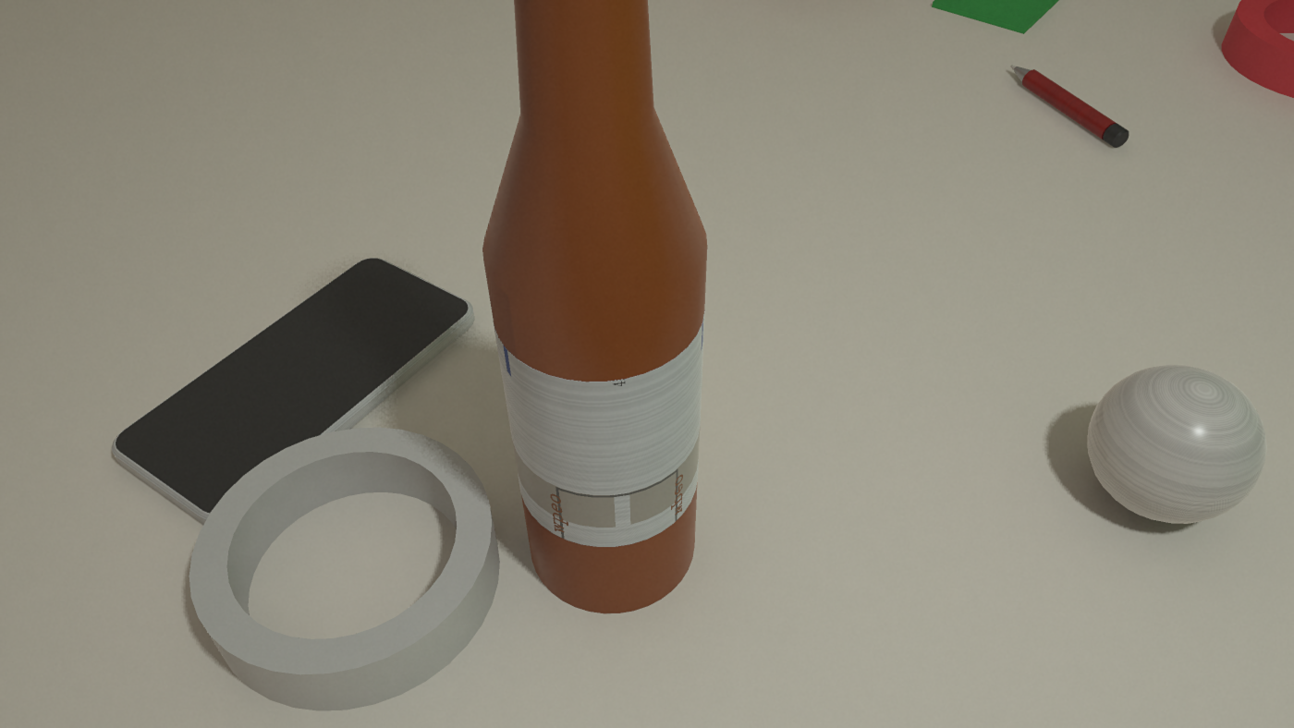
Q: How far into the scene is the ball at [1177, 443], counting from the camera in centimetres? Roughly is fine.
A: 33cm.
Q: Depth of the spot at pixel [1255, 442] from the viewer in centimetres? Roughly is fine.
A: 33cm.
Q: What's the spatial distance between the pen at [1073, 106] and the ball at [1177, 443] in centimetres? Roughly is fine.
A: 29cm.
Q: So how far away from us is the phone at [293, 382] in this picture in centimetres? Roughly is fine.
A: 41cm.
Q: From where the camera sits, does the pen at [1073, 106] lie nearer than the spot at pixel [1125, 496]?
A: No.
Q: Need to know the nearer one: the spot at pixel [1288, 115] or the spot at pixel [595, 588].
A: The spot at pixel [595, 588].
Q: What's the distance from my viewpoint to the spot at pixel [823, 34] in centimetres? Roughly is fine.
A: 64cm.
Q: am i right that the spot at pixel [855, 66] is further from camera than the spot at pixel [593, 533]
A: Yes.
